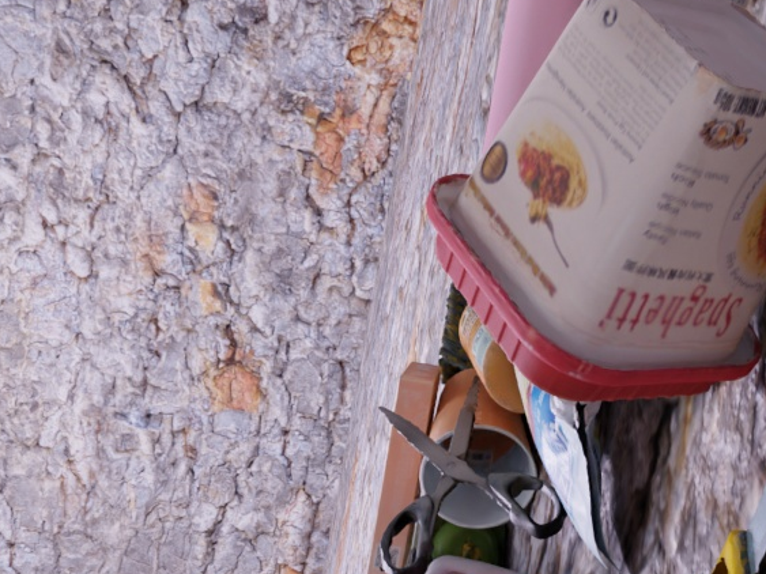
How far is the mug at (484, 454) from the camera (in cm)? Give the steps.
Edge pixels: (470, 370), (470, 528)
Real size ≈ 11.2 cm
Apparent size = 528 - 370 = 158 px
Focal length ≈ 1250 px
Depth = focal length * real size / apparent size = 1250 * 11.2 / 158 = 88.6 cm
